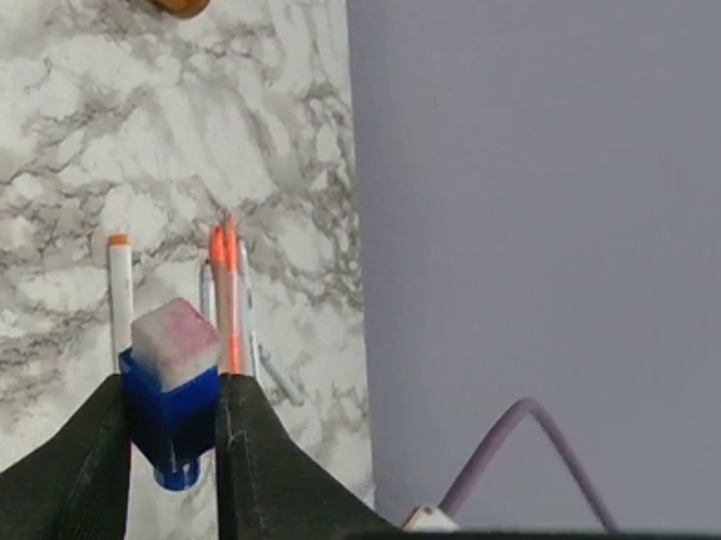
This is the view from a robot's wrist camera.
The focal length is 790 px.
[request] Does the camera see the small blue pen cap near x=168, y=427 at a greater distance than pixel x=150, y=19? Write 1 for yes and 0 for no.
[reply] 0
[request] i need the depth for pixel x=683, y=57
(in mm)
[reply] 771 millimeters
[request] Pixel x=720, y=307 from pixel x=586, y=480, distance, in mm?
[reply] 197 millimeters
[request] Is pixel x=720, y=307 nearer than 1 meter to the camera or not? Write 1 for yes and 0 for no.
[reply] 1
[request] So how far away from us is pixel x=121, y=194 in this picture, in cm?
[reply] 47.8 centimeters
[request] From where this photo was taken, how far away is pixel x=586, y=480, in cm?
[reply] 79.1 centimeters
